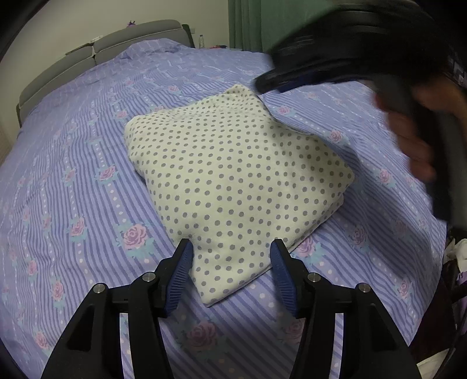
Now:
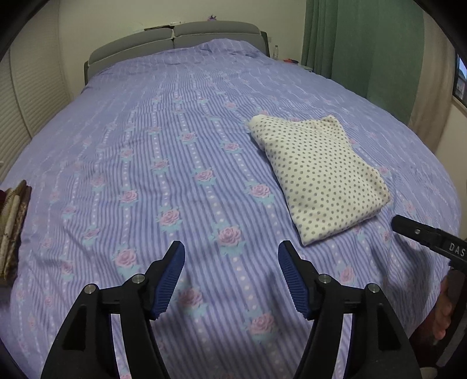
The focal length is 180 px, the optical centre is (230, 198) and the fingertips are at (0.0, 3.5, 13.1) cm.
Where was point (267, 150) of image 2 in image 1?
[137, 170]
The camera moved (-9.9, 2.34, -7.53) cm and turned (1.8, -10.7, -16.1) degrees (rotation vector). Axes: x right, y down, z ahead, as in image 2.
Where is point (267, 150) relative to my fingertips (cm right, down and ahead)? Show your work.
In image 1: (137, 170)
Lens distortion: too large to triangulate
Depth by eye ~ 23.6 cm
Right of the camera ~ 5.0 cm
Down from the camera ~ -6.6 cm
Offset = (right, down, depth) - fingertips = (5.0, -6.6, 23.6) - (0.0, 3.5, 13.1) = (5.0, -10.1, 10.5) cm
Would closing now pinch that exact spot? no
